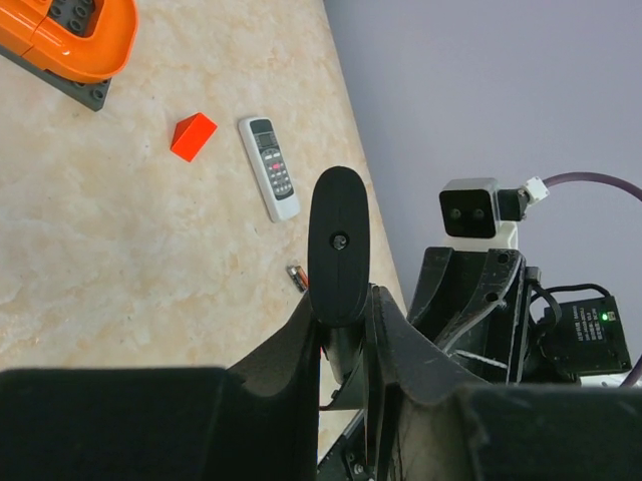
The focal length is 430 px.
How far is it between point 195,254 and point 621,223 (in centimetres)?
68.4

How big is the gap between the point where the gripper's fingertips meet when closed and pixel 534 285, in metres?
0.198

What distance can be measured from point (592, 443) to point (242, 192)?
1.669 feet

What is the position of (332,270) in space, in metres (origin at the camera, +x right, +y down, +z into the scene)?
(0.003, 0.007, 0.105)

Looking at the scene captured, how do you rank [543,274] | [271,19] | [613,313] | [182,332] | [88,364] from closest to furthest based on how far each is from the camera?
[613,313] < [88,364] < [182,332] < [271,19] < [543,274]

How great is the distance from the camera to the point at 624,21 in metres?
0.639

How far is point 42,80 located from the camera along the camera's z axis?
35.1 centimetres

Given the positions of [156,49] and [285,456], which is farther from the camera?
[156,49]

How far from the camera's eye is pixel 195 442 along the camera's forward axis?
3.6 cm

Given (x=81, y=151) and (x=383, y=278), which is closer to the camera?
(x=81, y=151)

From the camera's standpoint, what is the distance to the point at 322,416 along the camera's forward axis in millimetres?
563

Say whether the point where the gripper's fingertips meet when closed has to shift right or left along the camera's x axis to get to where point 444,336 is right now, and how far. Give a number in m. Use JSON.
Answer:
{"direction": "right", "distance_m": 0.061}

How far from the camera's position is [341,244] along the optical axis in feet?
0.349

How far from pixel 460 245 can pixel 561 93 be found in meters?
0.533

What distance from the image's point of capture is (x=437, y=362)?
0.088 m

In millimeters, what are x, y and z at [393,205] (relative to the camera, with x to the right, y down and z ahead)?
(152, -71, 891)

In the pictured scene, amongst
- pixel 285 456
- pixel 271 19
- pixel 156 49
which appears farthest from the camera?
pixel 271 19

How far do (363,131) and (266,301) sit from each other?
0.496 meters

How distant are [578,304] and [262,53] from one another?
1.680 feet

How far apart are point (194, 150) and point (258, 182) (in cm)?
10.9

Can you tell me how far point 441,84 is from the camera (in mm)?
794

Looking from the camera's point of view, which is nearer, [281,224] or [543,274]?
[281,224]

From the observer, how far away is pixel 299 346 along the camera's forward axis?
9.8 cm

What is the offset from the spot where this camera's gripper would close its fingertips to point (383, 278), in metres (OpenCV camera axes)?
(0.109, 0.052, 0.665)

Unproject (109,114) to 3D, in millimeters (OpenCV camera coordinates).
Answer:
(-186, -111, 394)

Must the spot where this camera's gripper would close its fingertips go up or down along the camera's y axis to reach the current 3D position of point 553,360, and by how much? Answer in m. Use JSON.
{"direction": "down", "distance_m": 0.073}

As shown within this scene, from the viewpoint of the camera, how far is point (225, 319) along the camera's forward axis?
1.514 feet
